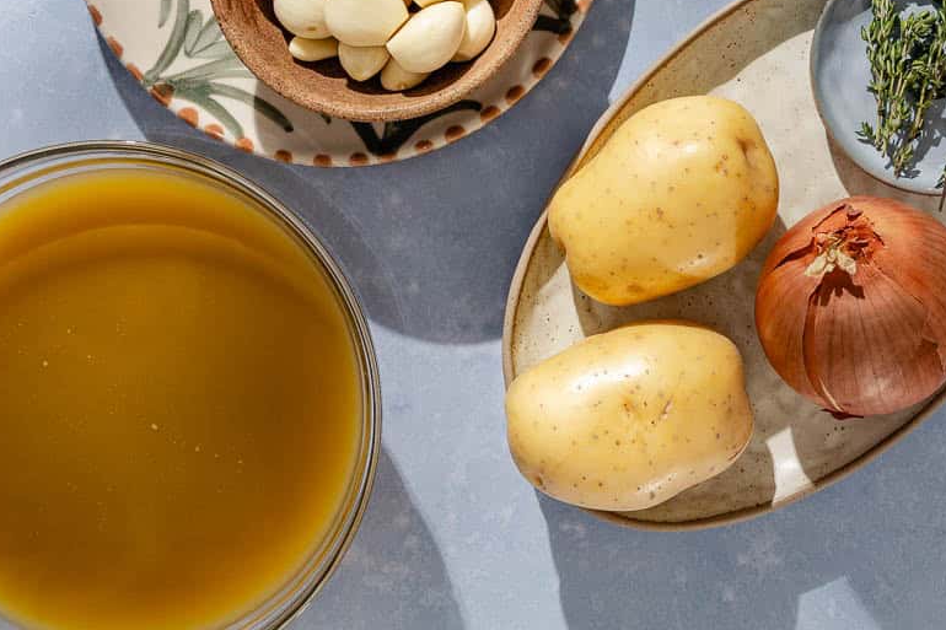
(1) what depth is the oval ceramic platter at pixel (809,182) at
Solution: 73.1 cm
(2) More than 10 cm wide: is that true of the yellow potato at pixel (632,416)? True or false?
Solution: false
